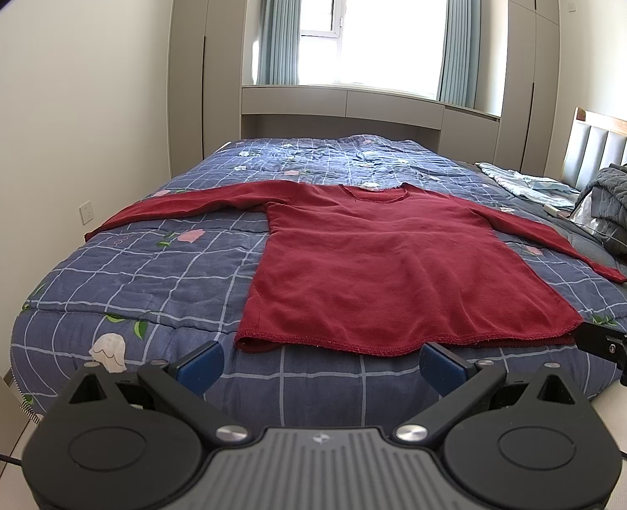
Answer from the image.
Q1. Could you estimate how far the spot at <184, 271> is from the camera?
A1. approx. 0.354 meters

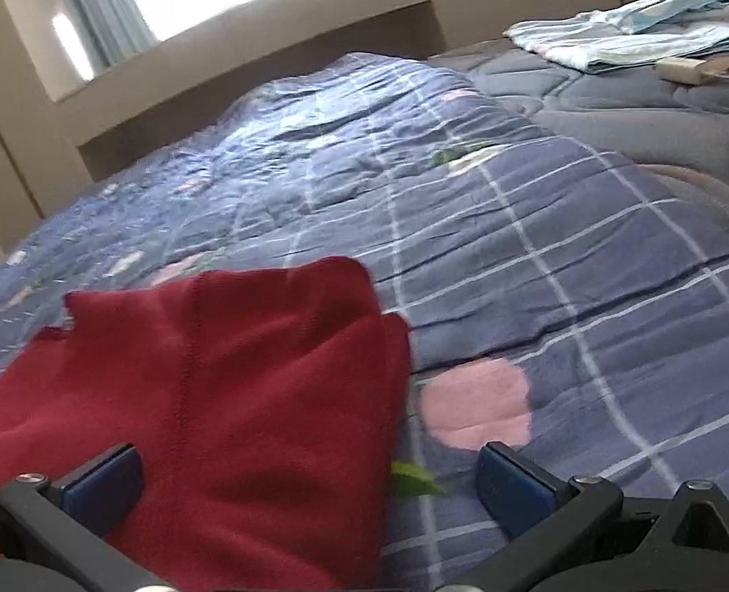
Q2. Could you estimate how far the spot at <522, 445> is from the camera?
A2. approx. 0.151 meters

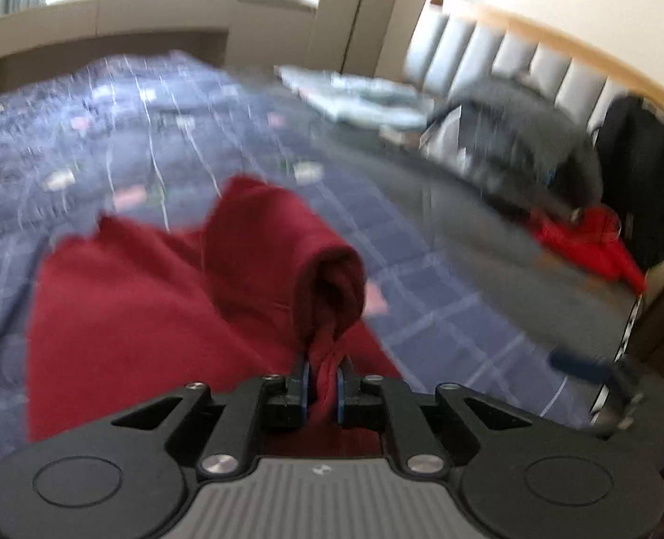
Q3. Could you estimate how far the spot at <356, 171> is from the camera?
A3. approx. 0.617 meters

